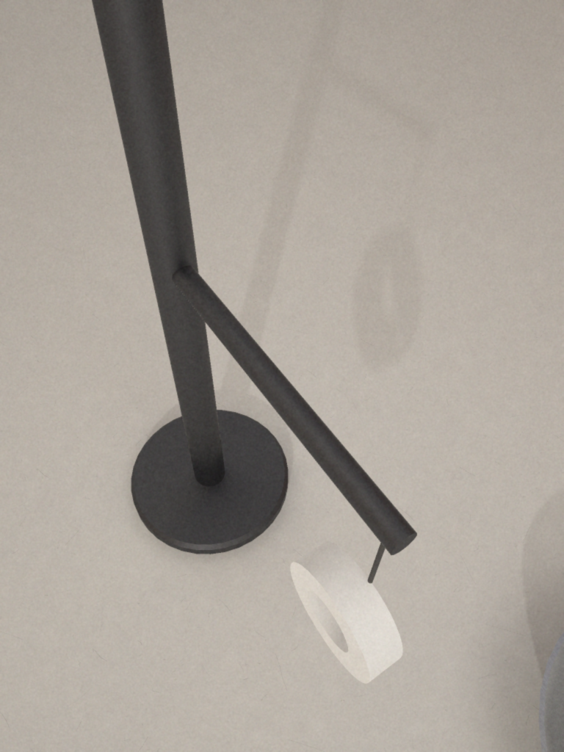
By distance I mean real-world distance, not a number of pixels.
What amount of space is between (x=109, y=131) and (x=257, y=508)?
57.2 cm

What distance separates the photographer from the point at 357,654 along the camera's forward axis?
0.272 metres

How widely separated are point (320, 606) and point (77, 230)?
1.727 ft

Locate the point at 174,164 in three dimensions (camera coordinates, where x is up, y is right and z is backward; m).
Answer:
(0.089, -0.045, -0.258)

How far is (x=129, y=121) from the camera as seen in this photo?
0.239 metres

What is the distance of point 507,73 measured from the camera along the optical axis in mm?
905

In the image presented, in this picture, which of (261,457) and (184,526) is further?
(261,457)

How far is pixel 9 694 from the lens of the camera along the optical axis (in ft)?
1.325

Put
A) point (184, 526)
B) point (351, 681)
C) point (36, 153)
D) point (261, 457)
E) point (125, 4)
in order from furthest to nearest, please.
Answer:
point (36, 153) > point (261, 457) > point (184, 526) > point (351, 681) > point (125, 4)

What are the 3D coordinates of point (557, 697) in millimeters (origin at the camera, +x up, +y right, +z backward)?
(-198, 170, -381)

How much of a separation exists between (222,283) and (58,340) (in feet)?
0.557

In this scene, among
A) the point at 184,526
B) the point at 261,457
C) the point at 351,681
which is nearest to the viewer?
the point at 351,681

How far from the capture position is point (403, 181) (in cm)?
74.4

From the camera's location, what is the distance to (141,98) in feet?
0.756

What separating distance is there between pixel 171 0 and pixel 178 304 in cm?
95.0

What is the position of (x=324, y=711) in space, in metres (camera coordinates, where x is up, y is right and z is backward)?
(-0.217, 0.027, -0.399)

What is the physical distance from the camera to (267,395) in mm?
259

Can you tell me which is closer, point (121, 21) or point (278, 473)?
point (121, 21)

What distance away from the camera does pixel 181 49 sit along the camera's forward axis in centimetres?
93.9

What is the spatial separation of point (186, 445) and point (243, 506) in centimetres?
7.2

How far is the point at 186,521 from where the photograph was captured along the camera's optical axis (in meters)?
0.463

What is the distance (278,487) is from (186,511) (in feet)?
0.237
